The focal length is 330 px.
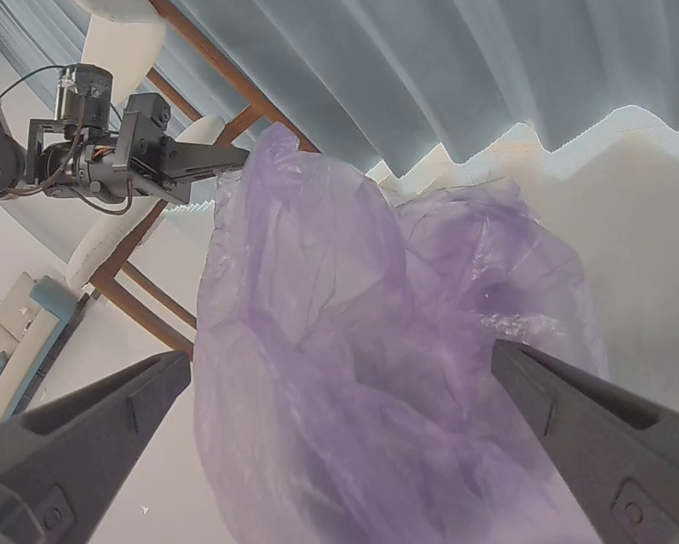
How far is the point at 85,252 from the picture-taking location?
1.235 ft

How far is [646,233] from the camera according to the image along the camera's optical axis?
321mm

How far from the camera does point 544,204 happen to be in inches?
18.01

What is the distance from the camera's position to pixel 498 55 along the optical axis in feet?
1.327

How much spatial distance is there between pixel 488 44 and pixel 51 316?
3.461 meters

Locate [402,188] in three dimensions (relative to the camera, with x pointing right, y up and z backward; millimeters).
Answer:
(150, 195, -751)

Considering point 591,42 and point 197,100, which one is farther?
point 197,100

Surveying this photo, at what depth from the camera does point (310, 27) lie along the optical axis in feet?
1.570

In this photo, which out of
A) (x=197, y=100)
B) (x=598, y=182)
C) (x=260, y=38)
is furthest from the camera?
(x=197, y=100)

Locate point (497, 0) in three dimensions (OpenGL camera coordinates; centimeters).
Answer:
(19.5, 31.6, -28.1)

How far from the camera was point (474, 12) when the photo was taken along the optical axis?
364 millimetres

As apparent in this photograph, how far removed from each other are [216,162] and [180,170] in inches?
1.22

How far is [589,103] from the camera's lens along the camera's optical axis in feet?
1.235

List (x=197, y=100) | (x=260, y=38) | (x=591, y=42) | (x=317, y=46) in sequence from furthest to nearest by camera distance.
(x=197, y=100), (x=260, y=38), (x=317, y=46), (x=591, y=42)

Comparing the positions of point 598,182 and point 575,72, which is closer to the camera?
point 575,72

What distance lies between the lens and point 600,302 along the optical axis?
33.5 centimetres

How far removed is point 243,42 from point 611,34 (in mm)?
719

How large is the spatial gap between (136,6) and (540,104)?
2.036 feet

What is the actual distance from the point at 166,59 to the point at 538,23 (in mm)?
872

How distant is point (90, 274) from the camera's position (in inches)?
15.04

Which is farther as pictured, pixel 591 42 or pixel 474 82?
pixel 474 82

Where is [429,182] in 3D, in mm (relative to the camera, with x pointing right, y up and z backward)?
(202, 193, -693)

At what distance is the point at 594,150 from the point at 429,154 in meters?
0.364
